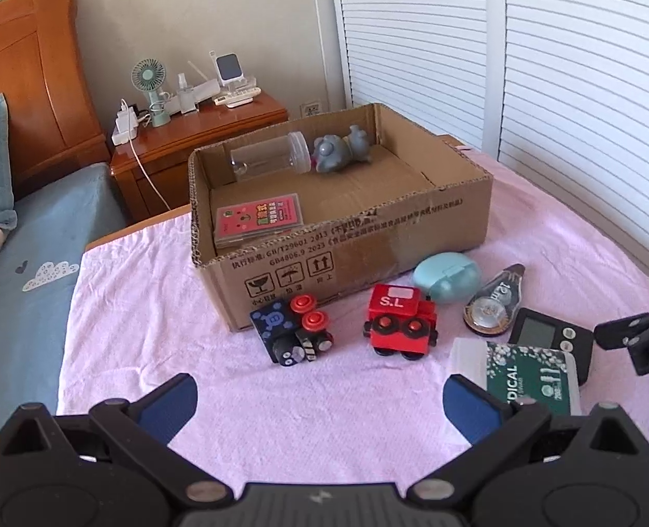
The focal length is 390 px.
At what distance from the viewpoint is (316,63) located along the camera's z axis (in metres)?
1.280

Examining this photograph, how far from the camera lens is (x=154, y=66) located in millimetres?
925

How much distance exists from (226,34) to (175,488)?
1350mm

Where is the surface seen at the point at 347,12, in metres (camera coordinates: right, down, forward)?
(0.077, -0.837, 1.091)

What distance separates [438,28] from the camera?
747mm

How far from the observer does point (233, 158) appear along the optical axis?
1.415 feet

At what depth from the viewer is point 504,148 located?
0.687 meters

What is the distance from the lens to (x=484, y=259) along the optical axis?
1.107 feet

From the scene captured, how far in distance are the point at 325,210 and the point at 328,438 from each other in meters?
0.234

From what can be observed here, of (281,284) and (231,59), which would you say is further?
(231,59)

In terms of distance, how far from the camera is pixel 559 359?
204mm

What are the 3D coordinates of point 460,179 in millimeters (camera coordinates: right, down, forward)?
(131, -83, 352)

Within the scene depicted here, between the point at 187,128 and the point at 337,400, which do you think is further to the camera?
the point at 187,128

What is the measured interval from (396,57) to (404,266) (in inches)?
34.43

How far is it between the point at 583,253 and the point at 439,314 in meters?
0.178

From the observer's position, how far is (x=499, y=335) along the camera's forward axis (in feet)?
0.898

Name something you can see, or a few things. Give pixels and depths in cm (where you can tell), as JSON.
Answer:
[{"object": "brown cardboard box", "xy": [356, 254], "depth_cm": 30.1}, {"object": "dark green label", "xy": [530, 379], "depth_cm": 19.8}, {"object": "clear plastic correction tape dispenser", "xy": [496, 298]}, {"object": "red wooden toy train car", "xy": [400, 319], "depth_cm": 26.8}]

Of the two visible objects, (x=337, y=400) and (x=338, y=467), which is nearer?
(x=338, y=467)
